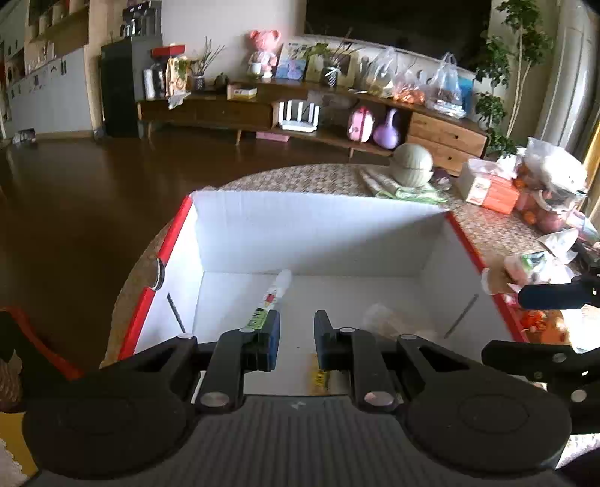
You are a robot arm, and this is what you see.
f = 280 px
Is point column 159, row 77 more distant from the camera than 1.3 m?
Yes.
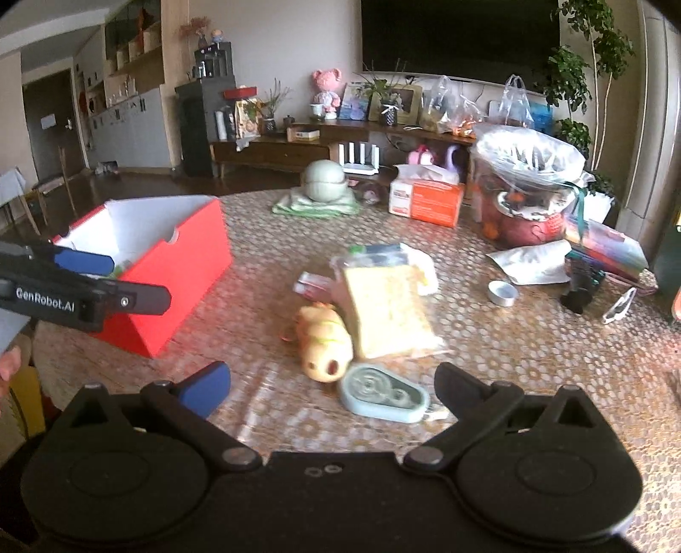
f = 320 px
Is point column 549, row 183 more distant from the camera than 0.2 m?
Yes.
